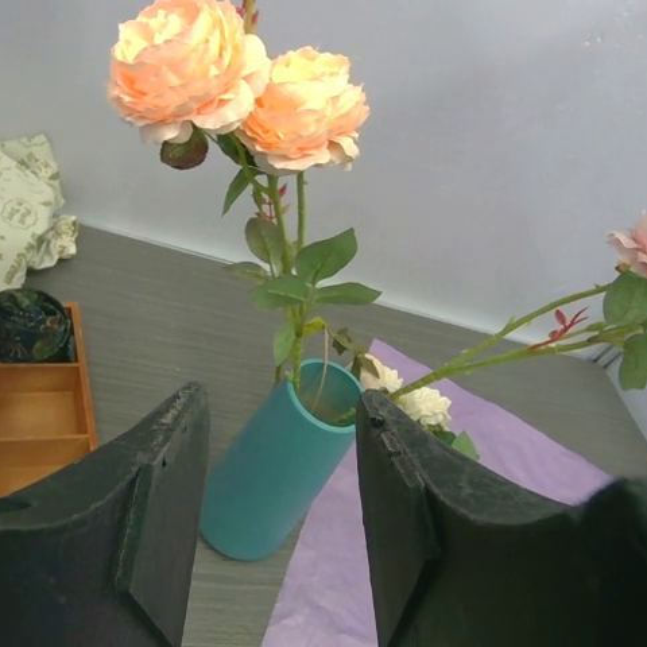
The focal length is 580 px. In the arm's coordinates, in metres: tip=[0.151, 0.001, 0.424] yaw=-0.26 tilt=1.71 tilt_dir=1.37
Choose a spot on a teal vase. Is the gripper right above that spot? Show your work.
Teal vase: pixel (267, 479)
Where the gripper would land: below the picture
Error right in the picture ≈ 0.100 m
Error up in the picture ≈ 0.176 m
Picture right, in the arm's axes = (cos(yaw), sin(yaw)) = (cos(-0.26), sin(-0.26)) = (0.966, -0.257)
Picture up, in the arm's axes = (-sin(yaw), cos(yaw)) = (0.257, 0.966)
Move = error right × picture right + error up × picture up = 0.100 × (0.966, -0.257) + 0.176 × (0.257, 0.966) = (0.142, 0.144) m
Goal = tip + move = (0.151, 0.001) + (0.142, 0.144) = (0.293, 0.145) m
Distance to move = √(0.142² + 0.144²) = 0.202 m
Lined up (within 0.02 m)? 0.202 ≥ 0.02, so no
